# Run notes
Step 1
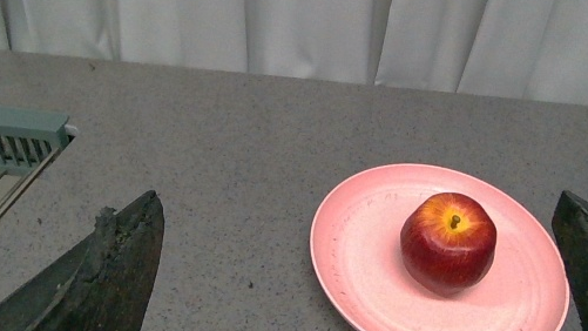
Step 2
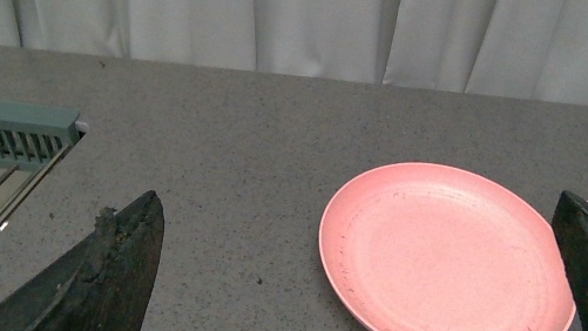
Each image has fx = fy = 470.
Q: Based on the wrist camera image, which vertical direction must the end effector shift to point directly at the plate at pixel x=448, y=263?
down
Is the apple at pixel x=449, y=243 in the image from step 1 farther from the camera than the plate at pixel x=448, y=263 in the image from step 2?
no
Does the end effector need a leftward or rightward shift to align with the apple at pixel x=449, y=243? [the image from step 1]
right
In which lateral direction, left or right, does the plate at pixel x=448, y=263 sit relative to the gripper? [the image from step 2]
right
